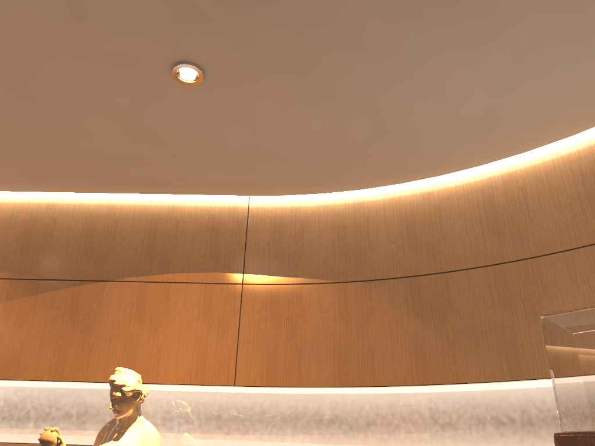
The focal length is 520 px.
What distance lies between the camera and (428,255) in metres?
3.67

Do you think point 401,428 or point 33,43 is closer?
point 33,43

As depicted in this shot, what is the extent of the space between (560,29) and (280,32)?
1.38 m

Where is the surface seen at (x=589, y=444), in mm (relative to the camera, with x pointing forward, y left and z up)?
(2026, -1148, -871)

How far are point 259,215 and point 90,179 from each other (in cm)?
133

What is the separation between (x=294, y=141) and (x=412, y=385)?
1.78m

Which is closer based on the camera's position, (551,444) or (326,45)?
(326,45)

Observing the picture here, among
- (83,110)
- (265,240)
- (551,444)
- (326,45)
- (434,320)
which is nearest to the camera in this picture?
(326,45)

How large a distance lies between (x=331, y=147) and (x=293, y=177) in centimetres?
48

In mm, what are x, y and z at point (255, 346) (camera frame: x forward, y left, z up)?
(3694, 302, -885)

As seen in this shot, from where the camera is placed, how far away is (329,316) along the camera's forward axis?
3718 millimetres

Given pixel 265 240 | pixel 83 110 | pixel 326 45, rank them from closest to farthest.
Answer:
1. pixel 326 45
2. pixel 83 110
3. pixel 265 240

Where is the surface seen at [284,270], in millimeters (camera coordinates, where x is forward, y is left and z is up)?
(3931, 100, -366)

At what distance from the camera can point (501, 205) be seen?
11.6 ft

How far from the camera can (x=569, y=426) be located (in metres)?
2.13

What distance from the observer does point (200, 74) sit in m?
2.86

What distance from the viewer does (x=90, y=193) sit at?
427cm

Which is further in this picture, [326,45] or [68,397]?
[68,397]

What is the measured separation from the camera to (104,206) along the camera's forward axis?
422 cm

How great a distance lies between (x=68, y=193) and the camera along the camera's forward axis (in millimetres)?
4276

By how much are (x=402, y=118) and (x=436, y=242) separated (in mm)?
994

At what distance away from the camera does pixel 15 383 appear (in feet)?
11.8

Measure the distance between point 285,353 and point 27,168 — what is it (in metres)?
2.36
